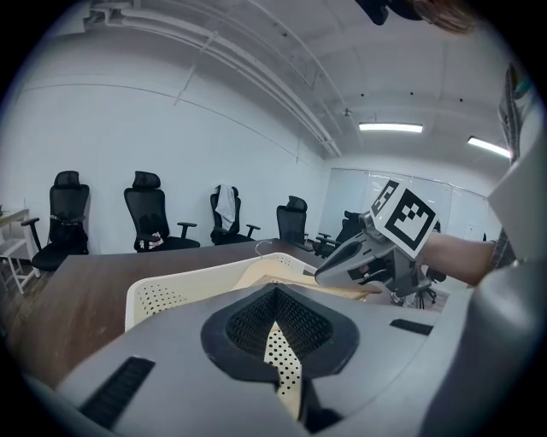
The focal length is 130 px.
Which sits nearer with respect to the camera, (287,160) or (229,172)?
(229,172)

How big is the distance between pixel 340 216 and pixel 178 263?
3.637m

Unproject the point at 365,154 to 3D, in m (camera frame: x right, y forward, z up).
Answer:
(2.467, 2.824, 1.755)

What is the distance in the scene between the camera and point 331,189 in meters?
3.488

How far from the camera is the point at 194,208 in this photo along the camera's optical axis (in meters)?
1.563

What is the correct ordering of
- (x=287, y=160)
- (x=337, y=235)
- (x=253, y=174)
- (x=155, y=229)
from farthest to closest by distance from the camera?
(x=337, y=235), (x=287, y=160), (x=253, y=174), (x=155, y=229)

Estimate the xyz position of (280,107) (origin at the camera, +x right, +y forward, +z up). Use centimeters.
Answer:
(15.0, 212.5, 227.0)

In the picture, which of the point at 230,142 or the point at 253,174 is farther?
the point at 253,174

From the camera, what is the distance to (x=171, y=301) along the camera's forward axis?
0.175 meters

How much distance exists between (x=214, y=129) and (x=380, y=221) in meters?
2.062

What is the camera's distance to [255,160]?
2.029 metres

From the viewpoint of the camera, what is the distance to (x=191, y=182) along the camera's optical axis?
4.814ft

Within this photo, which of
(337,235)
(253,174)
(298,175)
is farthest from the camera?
(337,235)

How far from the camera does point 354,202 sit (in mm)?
3062

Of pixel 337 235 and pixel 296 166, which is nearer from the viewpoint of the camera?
pixel 296 166

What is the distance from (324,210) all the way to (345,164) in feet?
4.799

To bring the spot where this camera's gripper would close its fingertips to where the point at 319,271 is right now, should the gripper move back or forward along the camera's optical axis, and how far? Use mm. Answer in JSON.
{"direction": "forward", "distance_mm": 91}

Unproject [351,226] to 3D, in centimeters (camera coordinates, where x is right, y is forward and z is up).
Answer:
(143.7, 216.0, -11.9)

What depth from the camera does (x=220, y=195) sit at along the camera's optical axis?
163.4 centimetres

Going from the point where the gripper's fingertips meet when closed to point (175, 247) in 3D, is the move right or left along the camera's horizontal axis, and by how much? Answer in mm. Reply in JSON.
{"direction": "left", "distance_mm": 1007}

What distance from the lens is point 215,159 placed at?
1604 mm

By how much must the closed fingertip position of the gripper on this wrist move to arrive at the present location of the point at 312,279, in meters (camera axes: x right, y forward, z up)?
(0.075, 0.145, -0.074)

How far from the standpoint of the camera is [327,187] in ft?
11.670

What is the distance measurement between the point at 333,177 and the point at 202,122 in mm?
3396

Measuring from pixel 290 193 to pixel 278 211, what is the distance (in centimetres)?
158.7

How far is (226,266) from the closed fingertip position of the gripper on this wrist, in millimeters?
187

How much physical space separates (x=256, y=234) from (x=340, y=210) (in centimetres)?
240.7
